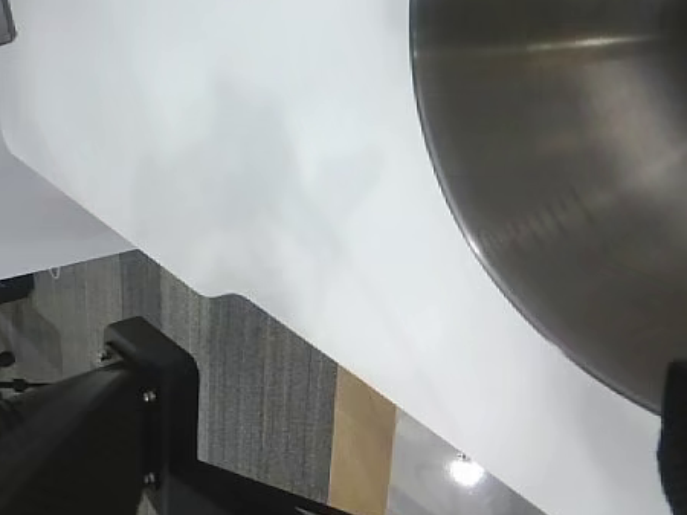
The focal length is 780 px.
Quick one: depth of point (x=132, y=75)? Give it in cm. -> ~53.5 centimeters
Is it point (x=158, y=58) or point (x=295, y=95) that's farther from the camera? -> point (x=158, y=58)
How much extra depth does point (x=290, y=413) have over point (x=342, y=242)? Give it in cm. -> ~131.5 centimeters
What's the depth of point (x=122, y=77) in this frame? Give it in cm. -> ~54.3 centimeters
Next, the distance between point (x=122, y=77) and point (x=154, y=25). Give it in cm. -> ~5.1 centimeters
Depth to point (x=154, y=25), please. Give it in cm. -> ~51.1 centimeters
Please estimate how far point (x=132, y=75) lies from point (x=342, y=242). Give it in cm. -> ~22.0 centimeters
